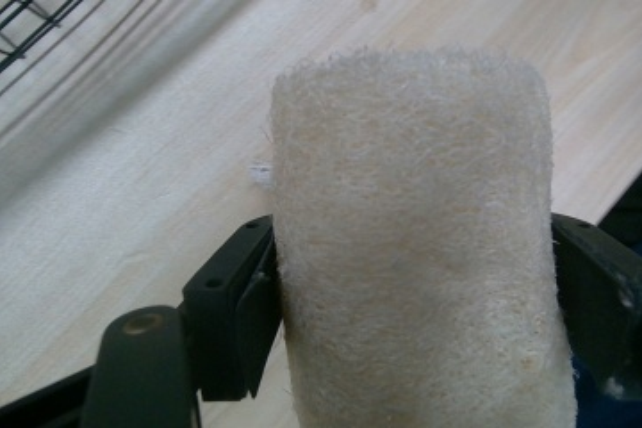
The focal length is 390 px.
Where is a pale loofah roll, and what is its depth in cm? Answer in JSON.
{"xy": [412, 248], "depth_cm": 6.8}
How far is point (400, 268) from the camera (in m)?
0.068
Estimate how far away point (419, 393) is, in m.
0.070
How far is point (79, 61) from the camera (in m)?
0.122
